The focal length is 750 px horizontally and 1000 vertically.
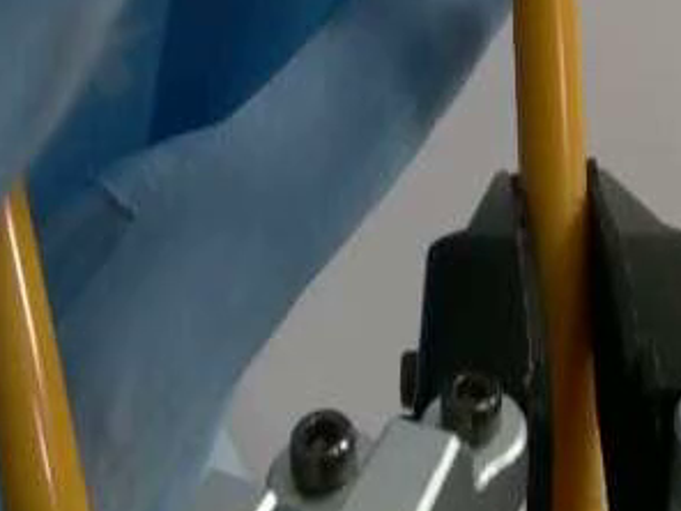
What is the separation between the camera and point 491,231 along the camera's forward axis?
11.1cm

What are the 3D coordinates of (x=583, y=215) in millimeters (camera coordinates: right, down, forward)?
(39, -5, 115)

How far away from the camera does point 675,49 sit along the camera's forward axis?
602mm

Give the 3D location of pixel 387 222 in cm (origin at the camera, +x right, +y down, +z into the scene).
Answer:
(3.8, -1.9, 57.5)

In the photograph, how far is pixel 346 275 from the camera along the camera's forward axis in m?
0.573

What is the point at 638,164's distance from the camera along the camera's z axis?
1.955 ft

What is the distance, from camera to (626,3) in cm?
60.2

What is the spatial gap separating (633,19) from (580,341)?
0.557 meters

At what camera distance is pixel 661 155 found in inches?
23.45

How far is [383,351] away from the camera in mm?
573

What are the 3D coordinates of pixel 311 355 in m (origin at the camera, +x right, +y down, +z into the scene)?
(-0.019, 0.056, 0.574)

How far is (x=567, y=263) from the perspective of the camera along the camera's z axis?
114 millimetres

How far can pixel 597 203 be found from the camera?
0.113m
